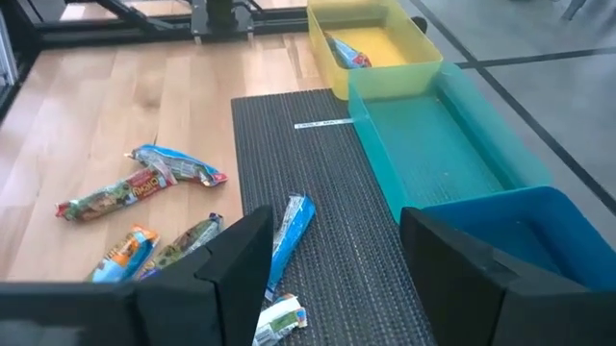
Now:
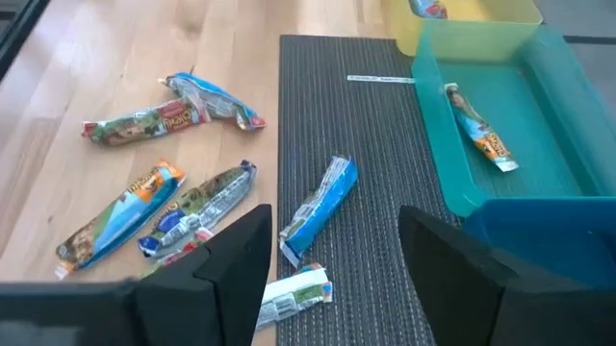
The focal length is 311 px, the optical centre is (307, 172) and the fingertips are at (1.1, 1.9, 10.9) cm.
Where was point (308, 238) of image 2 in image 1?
[278, 272]
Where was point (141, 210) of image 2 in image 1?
[120, 274]
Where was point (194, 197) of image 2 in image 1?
[169, 253]
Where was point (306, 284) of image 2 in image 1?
[281, 312]
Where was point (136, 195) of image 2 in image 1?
[113, 261]
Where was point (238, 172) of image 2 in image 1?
[206, 224]
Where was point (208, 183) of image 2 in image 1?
[180, 238]
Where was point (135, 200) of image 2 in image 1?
[113, 266]
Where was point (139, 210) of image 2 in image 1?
[117, 274]
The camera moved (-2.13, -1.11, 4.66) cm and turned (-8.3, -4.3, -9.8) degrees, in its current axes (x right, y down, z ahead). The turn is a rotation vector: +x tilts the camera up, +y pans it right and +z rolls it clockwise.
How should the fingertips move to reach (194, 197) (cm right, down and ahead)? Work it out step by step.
Same point in image 1: (169, 253)
Lens distortion: small
Without the rotation = (169, 253) rotated by (8.3, 4.3, 9.8) degrees = (191, 184)
Disparity in y = 184 - 197 = -13 px
Pixels from centre = 184 - 172 = 12 px
Depth = (focal length * move down - pixels from centre * move ahead) / disparity = (311 * (-1.11) - 12 * 4.66) / (-13) = (-345.21 - 55.92) / (-13) = -401.13 / (-13) = 30.9 cm
Right of the camera = (x - centre x) * depth / focal length = (194 - 307) * 30.9 / 311 = -11.2 cm
Down from the camera = (y - centre y) * depth / focal length = (197 - 172) * 30.9 / 311 = 2.5 cm
From the fingertips = (right, down, depth) - fingertips = (-11.2, 2.5, 30.9) - (1.1, 1.9, 10.9) = (-12.3, 0.6, 20.0) cm
Would closing now pinch that exact spot? no
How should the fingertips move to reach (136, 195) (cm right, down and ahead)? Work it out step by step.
Same point in image 1: (113, 261)
Lens distortion: small
Without the rotation = (113, 261) rotated by (8.3, 4.3, 9.8) degrees = (140, 182)
Disparity in y = 182 - 195 = -13 px
Pixels from centre = 182 - 172 = 10 px
Depth = (focal length * move down - pixels from centre * move ahead) / disparity = (311 * (-1.11) - 10 * 4.66) / (-13) = (-345.21 - 46.6) / (-13) = -391.81 / (-13) = 30.1 cm
Right of the camera ≈ -16.7 cm
Down from the camera ≈ 2.3 cm
From the fingertips = (right, down, depth) - fingertips = (-16.7, 2.3, 30.1) - (1.1, 1.9, 10.9) = (-17.8, 0.4, 19.2) cm
Would closing now pinch that exact spot? no
